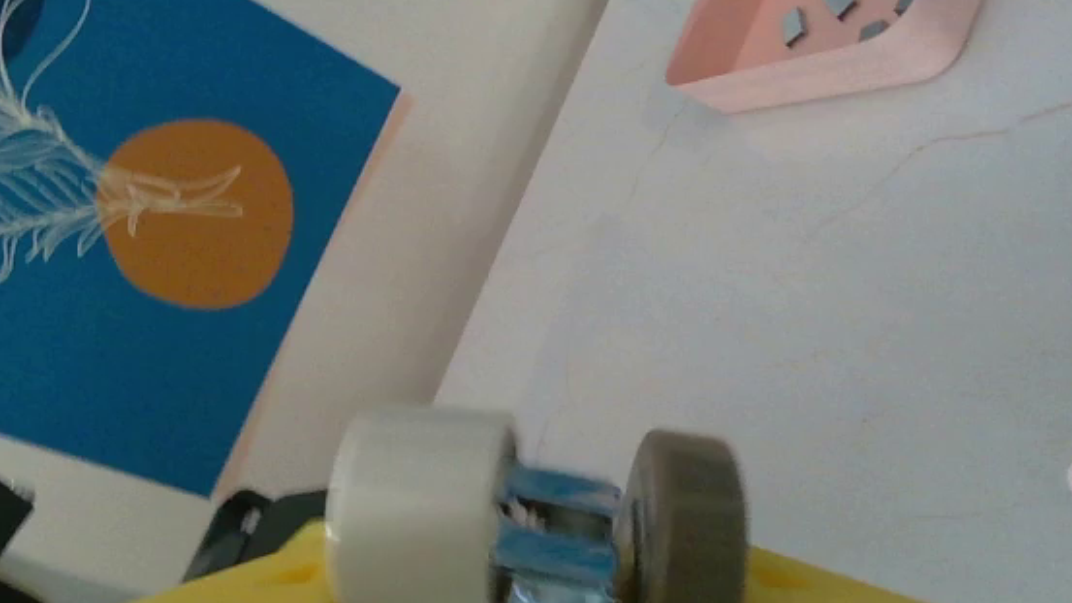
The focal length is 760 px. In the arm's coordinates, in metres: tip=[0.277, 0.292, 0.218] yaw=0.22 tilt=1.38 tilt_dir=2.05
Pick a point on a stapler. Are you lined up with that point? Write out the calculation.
Stapler: pixel (537, 594)
Where the gripper would land if lowered straight down: below the image
Offset right in the image: about 0.012 m
Offset up in the image: about -0.009 m, ignoring height (the point only appears above the landing spot because of the viewpoint)
Image right, in the arm's axes = (cos(yaw), sin(yaw)) = (cos(0.22), sin(0.22)) = (0.976, 0.218)
Image up, in the arm's axes = (-sin(yaw), cos(yaw)) = (-0.218, 0.976)
Move = offset right * image right + offset up * image up = 0.012 * (0.976, 0.218) + (-0.009) * (-0.218, 0.976) = (0.014, -0.006) m
New position = tip + move = (0.277, 0.292) + (0.014, -0.006) = (0.291, 0.286) m
Distance to move = sqrt(0.014^2 + (-0.006)^2) = 0.015 m
Lined up (within 0.02 m)? 0.015 < 0.02, so yes
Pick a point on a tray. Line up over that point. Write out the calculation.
Tray: pixel (819, 76)
Where the gripper would land if lowered straight down: below the image
Offset right in the image: about 0.004 m
Offset up in the image: about 0.307 m
Image right, in the arm's axes = (cos(yaw), sin(yaw)) = (cos(0.22), sin(0.22)) = (0.976, 0.218)
Image up, in the arm's axes = (-sin(yaw), cos(yaw)) = (-0.218, 0.976)
Move = offset right * image right + offset up * image up = 0.004 * (0.976, 0.218) + 0.307 * (-0.218, 0.976) = (-0.063, 0.301) m
New position = tip + move = (0.277, 0.292) + (-0.063, 0.301) = (0.214, 0.593) m
Distance to move = sqrt((-0.063)^2 + 0.301^2) = 0.308 m
Lined up before moving (within 0.02 m)? 0.308 >= 0.02, so no
